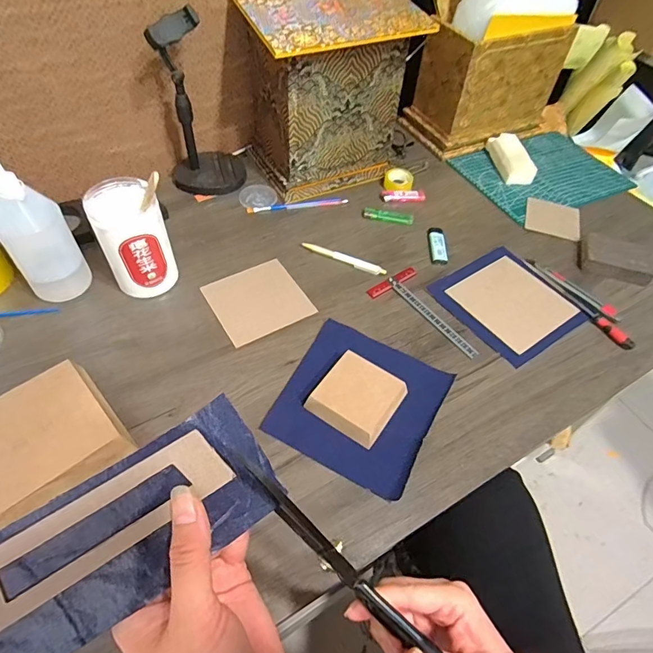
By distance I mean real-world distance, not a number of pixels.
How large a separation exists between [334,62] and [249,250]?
297mm

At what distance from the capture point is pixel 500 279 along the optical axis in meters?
0.68

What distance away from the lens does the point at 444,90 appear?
838mm

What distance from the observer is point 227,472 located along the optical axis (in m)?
0.26

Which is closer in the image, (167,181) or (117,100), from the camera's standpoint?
(117,100)

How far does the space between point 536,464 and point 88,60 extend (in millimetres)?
1364

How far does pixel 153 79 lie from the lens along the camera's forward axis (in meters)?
0.71

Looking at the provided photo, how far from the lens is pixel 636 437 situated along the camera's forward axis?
135.8 cm

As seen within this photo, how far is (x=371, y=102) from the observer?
0.72m

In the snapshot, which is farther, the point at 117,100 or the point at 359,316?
the point at 117,100

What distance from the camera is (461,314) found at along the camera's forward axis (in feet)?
2.08

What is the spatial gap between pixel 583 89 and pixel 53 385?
1.31m

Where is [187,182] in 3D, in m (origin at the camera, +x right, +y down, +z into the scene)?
(-0.240, -0.249, 0.774)

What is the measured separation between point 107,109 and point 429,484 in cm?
73.5

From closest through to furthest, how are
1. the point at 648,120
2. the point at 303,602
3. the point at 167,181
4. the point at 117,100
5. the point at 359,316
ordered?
the point at 303,602, the point at 359,316, the point at 117,100, the point at 167,181, the point at 648,120

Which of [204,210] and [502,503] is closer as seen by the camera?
[502,503]

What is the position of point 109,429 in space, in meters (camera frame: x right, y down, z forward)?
(-0.225, 0.107, 0.465)

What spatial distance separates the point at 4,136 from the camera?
0.68 m

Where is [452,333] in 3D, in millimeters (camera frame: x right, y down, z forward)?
(172, 10, 611)

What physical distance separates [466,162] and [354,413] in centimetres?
61.4

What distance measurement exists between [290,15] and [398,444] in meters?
0.60

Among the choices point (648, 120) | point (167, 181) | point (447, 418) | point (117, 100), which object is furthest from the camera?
point (648, 120)

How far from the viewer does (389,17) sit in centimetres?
64.2
